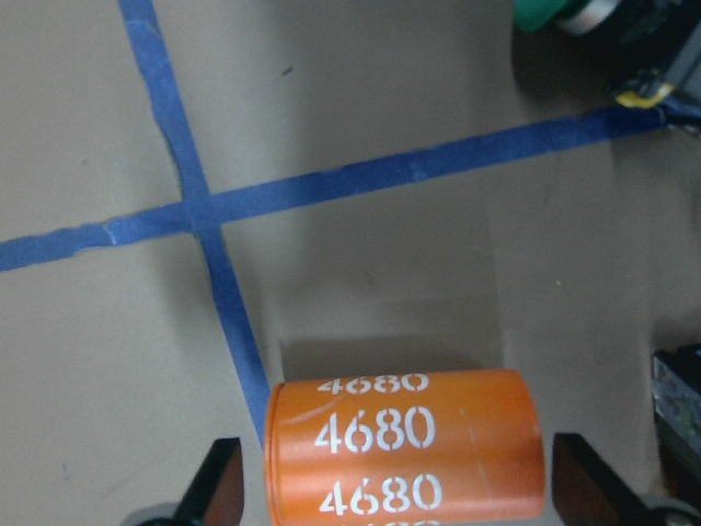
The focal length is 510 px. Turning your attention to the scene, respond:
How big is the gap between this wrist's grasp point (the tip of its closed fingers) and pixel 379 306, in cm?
4.6

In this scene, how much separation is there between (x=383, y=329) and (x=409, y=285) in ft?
0.061

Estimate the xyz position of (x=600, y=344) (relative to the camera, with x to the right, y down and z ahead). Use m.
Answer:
(0.088, 0.028, 0.181)

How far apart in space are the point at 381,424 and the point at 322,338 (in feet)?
0.142

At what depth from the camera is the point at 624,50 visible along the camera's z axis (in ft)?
0.435

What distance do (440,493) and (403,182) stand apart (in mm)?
94

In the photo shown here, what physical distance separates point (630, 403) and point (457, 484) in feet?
0.285

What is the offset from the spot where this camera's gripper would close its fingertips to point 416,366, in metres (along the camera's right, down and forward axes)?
(0.010, -0.021, 0.024)

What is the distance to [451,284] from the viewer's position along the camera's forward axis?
0.174 m

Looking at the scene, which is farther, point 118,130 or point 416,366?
point 416,366

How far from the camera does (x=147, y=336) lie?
7.13 inches

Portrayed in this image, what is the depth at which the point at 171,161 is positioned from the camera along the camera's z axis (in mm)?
163

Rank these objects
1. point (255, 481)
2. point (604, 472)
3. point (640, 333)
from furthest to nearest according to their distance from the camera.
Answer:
1. point (255, 481)
2. point (640, 333)
3. point (604, 472)

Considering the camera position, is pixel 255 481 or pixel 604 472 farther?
pixel 255 481

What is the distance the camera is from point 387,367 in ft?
0.604

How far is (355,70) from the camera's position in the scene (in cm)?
15.4

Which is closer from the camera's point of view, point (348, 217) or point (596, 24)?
point (596, 24)

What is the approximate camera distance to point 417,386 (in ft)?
0.516

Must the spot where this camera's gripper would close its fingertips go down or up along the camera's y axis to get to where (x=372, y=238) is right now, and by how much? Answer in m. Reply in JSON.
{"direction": "up", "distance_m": 0.066}

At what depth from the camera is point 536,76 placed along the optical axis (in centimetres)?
15.4

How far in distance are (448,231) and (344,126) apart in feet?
0.158

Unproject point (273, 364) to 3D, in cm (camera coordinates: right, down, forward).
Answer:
(-2.9, 3.6, 18.4)

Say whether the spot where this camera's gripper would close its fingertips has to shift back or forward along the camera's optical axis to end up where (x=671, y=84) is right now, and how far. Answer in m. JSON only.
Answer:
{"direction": "back", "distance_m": 0.032}

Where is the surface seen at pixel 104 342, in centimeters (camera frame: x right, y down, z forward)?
(-8.9, 2.8, 18.2)

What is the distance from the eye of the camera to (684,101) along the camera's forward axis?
132mm

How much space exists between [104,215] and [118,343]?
47mm

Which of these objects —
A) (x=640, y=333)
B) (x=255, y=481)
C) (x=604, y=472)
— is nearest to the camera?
(x=604, y=472)
